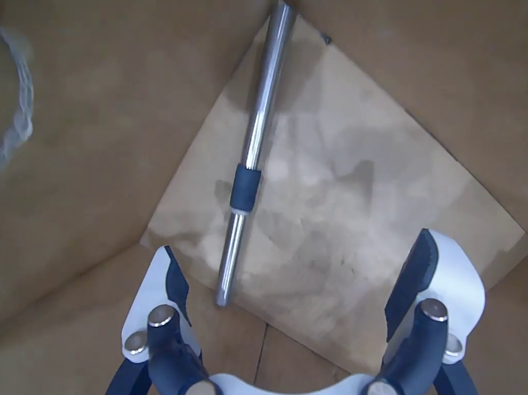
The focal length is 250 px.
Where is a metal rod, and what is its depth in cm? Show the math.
Position in the image: (249, 158)
Edges: (219, 305), (286, 3)
Apparent span = √((286 - 219)² + (305 - 3)²) = 309 px
Actual span ≈ 24.9 cm
Distance from the camera = focal length × actual span / apparent span = 250 × 24.9 / 309 = 20.1 cm
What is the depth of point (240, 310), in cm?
24.7
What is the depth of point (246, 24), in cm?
15.1
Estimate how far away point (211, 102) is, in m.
0.18
